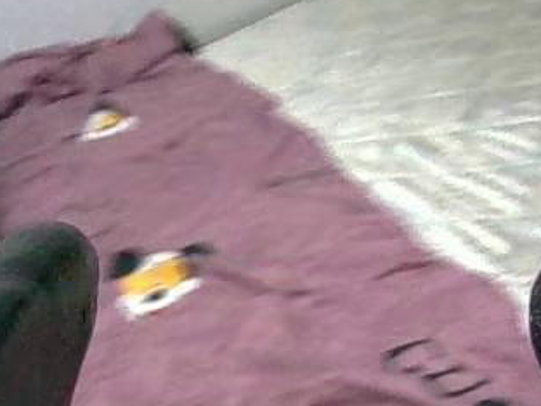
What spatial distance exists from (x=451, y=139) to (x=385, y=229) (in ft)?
0.679

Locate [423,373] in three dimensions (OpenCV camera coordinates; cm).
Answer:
(11.8, 13.2, 53.8)

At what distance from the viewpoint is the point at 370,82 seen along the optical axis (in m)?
1.068

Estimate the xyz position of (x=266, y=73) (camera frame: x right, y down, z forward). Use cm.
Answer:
(-0.7, -22.3, 122.5)

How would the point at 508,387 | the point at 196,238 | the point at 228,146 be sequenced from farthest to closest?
the point at 228,146
the point at 196,238
the point at 508,387

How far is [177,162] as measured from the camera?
99.5cm

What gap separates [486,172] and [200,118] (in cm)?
46.3

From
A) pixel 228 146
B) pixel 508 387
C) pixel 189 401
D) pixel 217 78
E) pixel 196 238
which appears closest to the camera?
pixel 508 387

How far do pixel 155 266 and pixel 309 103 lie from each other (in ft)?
1.303

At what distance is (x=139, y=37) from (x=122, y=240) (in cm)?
59.9

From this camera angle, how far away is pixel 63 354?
0.090 metres

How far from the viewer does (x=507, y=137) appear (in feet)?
2.715

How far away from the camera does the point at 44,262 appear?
3.39 inches

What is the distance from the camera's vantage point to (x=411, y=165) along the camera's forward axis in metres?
0.843

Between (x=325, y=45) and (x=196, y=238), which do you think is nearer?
(x=196, y=238)

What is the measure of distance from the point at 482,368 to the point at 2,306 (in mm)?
505

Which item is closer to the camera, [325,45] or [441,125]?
[441,125]

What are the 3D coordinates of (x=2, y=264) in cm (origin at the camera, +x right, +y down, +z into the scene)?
(-3.1, 0.7, 8.2)

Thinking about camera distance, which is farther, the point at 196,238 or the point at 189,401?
the point at 196,238

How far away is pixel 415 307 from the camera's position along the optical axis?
0.608m

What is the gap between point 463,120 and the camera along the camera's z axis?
892 millimetres

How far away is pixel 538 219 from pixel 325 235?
214mm

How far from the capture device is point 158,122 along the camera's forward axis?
1.108m
